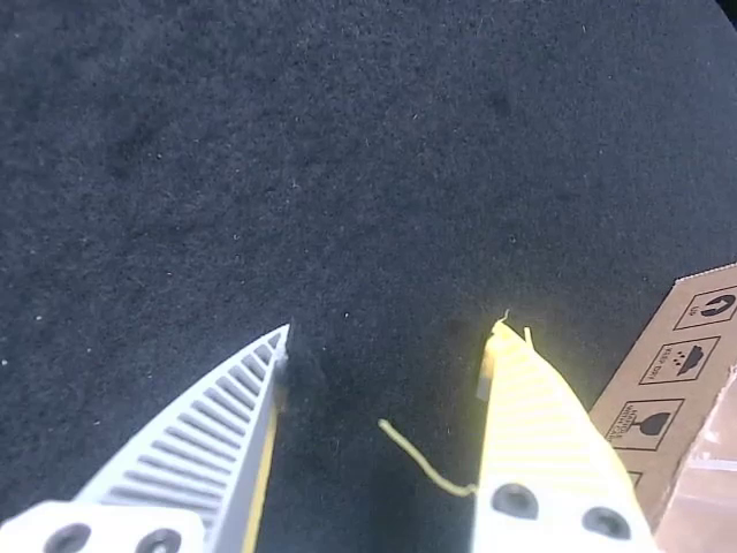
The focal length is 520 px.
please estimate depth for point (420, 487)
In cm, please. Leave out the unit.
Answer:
16.6
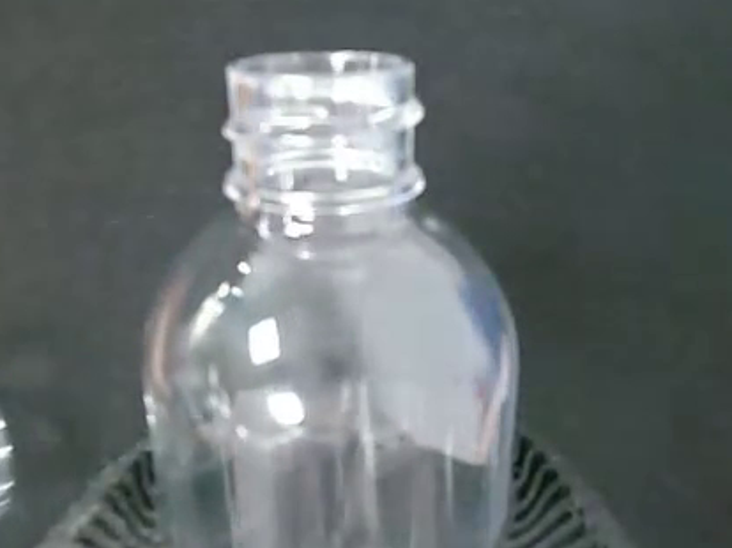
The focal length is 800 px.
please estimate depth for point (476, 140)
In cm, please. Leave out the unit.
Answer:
22.1
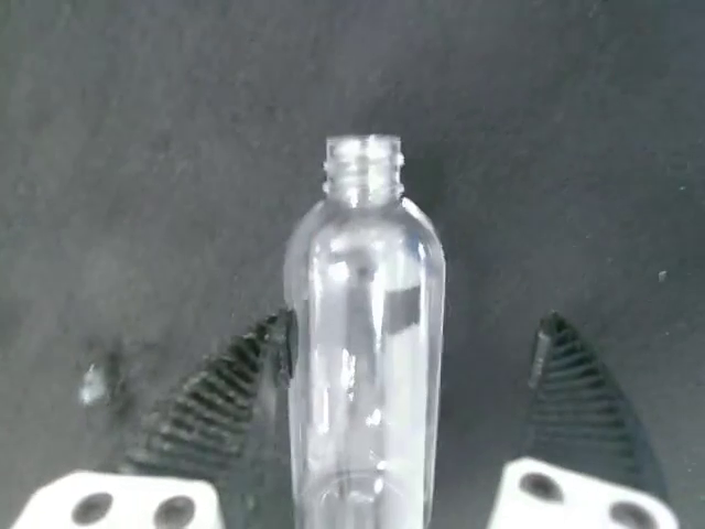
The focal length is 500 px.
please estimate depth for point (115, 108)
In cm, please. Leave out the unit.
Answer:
13.1
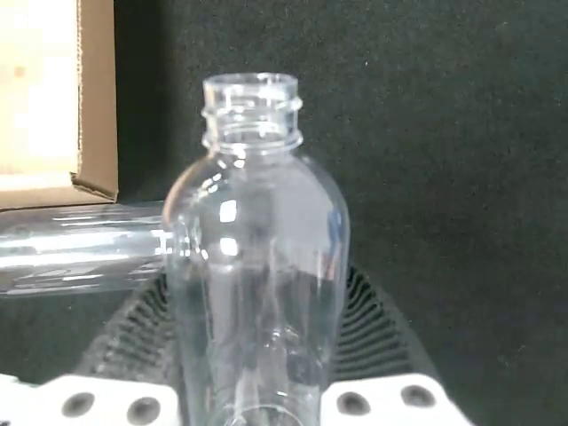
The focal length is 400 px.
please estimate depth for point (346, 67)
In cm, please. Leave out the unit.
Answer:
22.3
